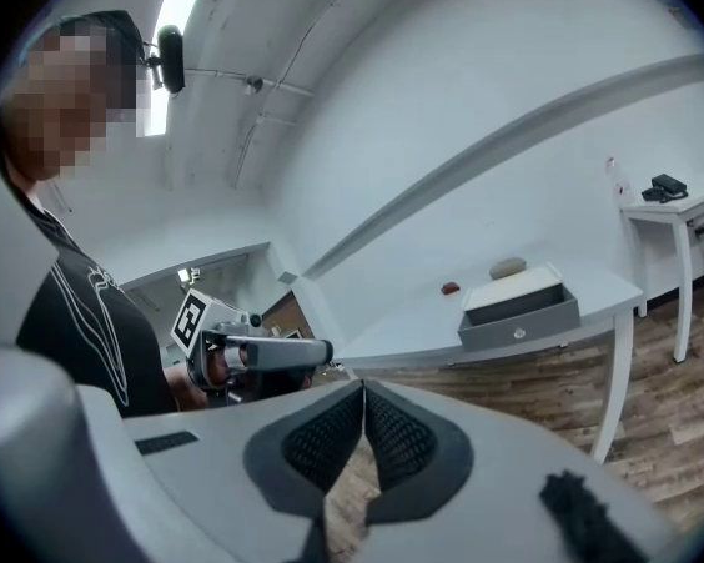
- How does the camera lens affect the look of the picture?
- It curves straight lines, like a fisheye
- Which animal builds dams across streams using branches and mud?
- The beaver
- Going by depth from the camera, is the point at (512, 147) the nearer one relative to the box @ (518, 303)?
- no
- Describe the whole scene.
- A person in a dark top and a cap stands on the left of a white-walled room, beside a handheld device with a black-and-white marker on it. A white table to the right holds a small grey and white drawer unit and a couple of small objects, with another white table further back. The dark jaws of a gripper point into the view from the bottom, above a wood-look floor.
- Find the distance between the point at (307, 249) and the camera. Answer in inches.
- 88.7 in
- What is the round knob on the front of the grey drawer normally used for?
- Pulling the drawer open
